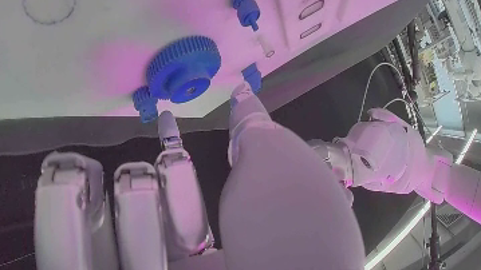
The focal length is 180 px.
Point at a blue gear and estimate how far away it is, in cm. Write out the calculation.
Location: (185, 67)
Endpoints: (151, 91), (216, 48)
Size in the image = √((216 - 151)² + (91 - 48)²) = 78 px
Real size ≈ 5.5 cm
Distance from the camera = focal length · real size / size in the image = 180 · 5.5 / 78 = 12.7 cm
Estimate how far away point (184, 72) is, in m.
0.12
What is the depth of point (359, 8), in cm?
14.5
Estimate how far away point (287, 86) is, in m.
0.39
